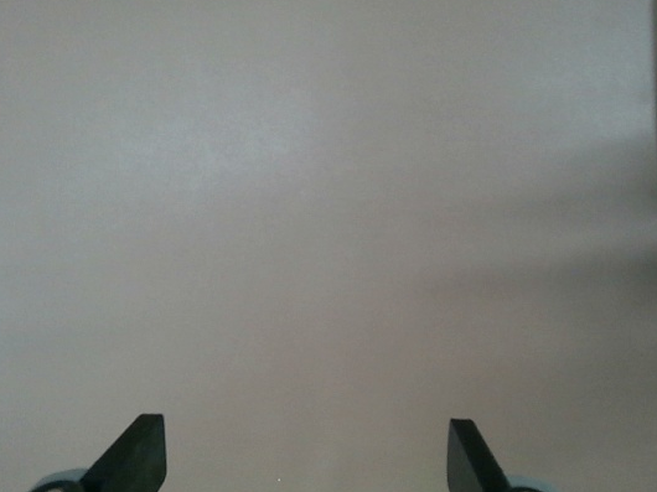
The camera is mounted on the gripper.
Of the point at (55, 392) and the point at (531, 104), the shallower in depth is the point at (531, 104).
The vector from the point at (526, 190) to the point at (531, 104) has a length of 10.5 centimeters.
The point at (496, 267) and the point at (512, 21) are 30.3 centimeters apart.
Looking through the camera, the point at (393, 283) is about 64.6 centimeters away.
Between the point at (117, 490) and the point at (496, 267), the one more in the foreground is the point at (117, 490).
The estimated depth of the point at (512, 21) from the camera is 58.3 centimeters.
